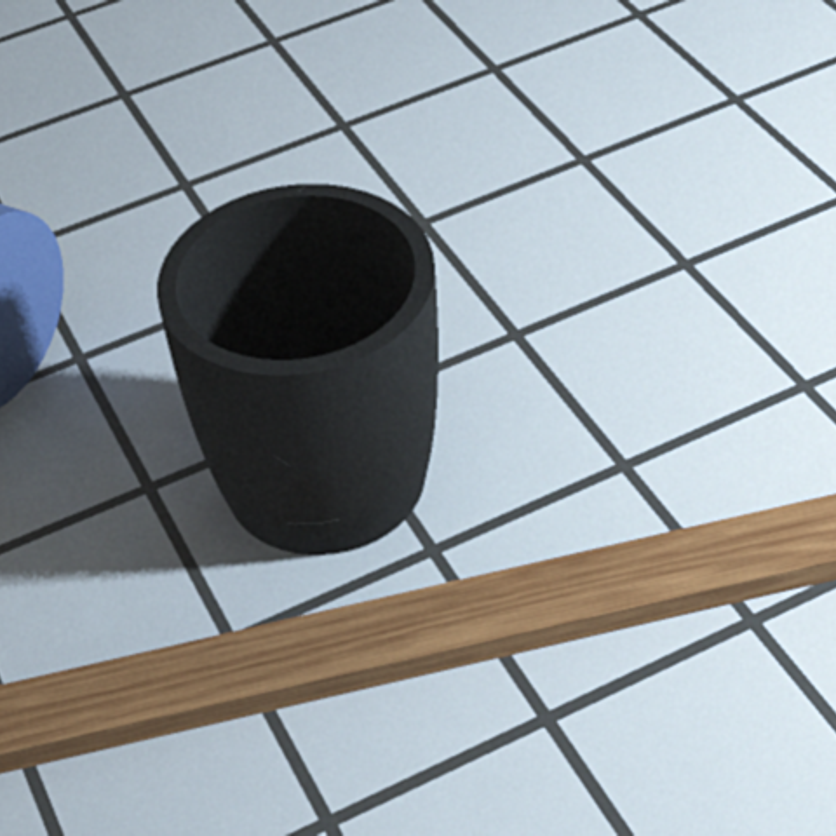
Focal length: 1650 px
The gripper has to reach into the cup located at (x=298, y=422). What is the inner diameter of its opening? 4.9 centimeters
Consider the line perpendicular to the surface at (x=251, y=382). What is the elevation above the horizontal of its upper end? 1°
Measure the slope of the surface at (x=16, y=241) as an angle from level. 90°
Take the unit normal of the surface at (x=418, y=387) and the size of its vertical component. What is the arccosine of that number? 88°
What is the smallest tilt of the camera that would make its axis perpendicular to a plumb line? 48°
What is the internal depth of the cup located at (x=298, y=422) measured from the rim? 5.8 centimeters
